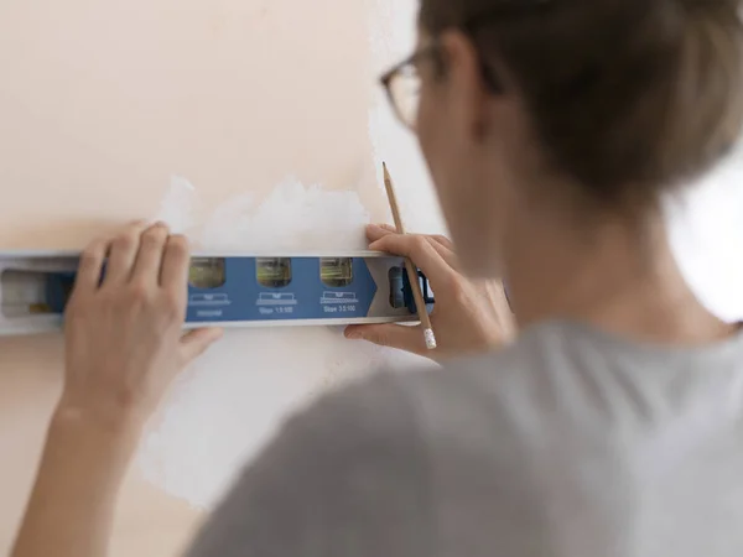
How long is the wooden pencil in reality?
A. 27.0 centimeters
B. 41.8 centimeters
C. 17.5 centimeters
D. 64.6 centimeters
C.

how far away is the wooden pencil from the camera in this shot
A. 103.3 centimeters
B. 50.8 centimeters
A.

